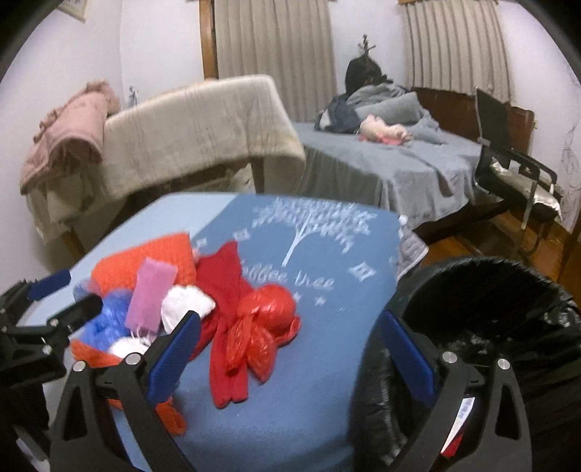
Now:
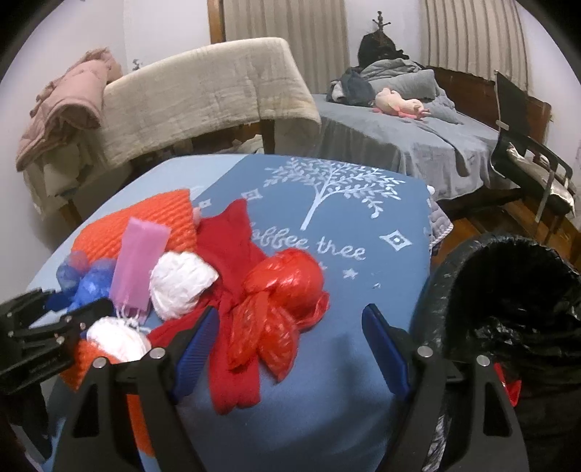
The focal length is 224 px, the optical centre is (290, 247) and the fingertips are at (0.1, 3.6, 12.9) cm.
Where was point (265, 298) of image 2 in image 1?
[250, 321]
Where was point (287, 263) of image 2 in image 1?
[266, 295]
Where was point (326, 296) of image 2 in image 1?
[298, 319]
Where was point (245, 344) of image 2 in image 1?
[236, 354]
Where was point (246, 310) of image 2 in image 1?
[236, 329]
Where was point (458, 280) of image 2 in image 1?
[413, 303]
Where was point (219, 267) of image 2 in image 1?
[216, 297]
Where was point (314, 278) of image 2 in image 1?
[287, 306]
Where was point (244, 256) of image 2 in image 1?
[236, 289]
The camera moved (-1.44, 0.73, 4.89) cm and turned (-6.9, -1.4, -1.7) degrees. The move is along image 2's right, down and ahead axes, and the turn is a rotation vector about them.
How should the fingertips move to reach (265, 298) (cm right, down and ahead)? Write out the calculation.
In image 1: (250, 321)
Lens distortion: too large to triangulate
Depth ≈ 12.6 cm
Right of the camera = (x − centre x) × depth / focal length = (265 − 290) × 12.6 / 224 = -1.4 cm
Down from the camera = (y − centre y) × depth / focal length = (298 − 247) × 12.6 / 224 = 2.9 cm
From the fingertips = (right, down, depth) − fingertips = (-1.4, 2.9, 12.6) − (0.1, 3.6, 12.9) = (-1.5, -0.7, -0.3) cm
Between the fingers? yes
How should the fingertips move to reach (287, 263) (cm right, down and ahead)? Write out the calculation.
In image 1: (266, 295)
Lens distortion: small
With the camera's turn undone = (266, 295) rotated by (6.9, 1.4, 1.7) degrees = (271, 267)
Shift in x = 271 − 287 = -16 px
Pixels from centre = 271 − 290 = -19 px
Depth = (focal length × move right − pixels from centre × move ahead) / shift = (224 × (-1.44) − (-19) × 4.89) / (-16) = (-322.56 − (-92.91)) / (-16) = -229.65 / (-16) = 14.4 cm
Right of the camera = (x − centre x) × depth / focal length = (287 − 290) × 14.4 / 224 = -0.2 cm
Down from the camera = (y − centre y) × depth / focal length = (263 − 247) × 14.4 / 224 = 1.0 cm
From the fingertips = (right, down, depth) − fingertips = (-0.2, 1.0, 14.4) − (0.1, 3.6, 12.9) = (-0.3, -2.6, 1.5) cm
Between the fingers? no
